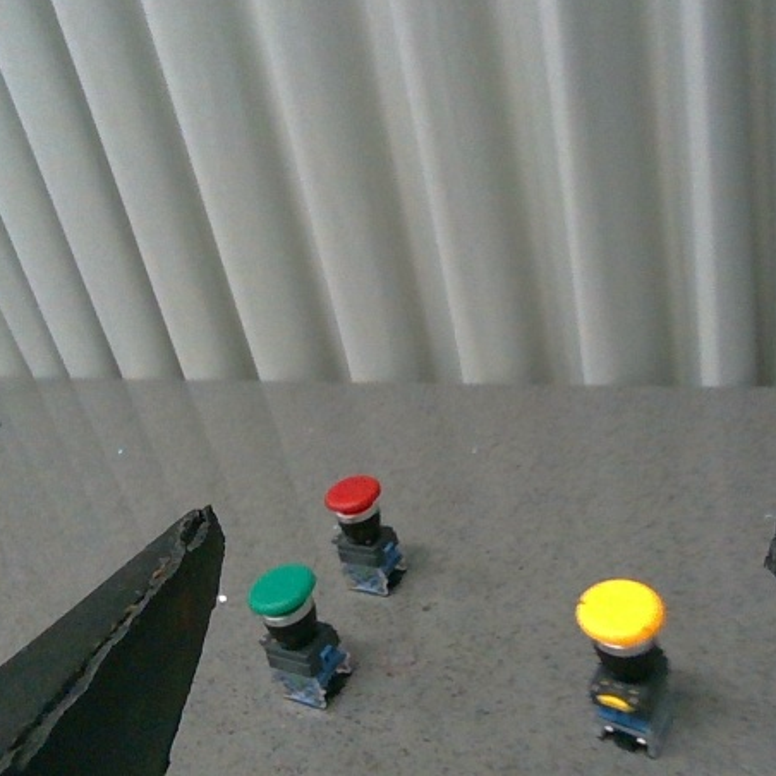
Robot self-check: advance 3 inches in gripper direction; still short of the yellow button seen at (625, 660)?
yes

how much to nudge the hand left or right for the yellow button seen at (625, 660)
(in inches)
right 3.3 inches

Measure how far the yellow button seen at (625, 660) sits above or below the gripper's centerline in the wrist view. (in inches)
down 7.7 inches

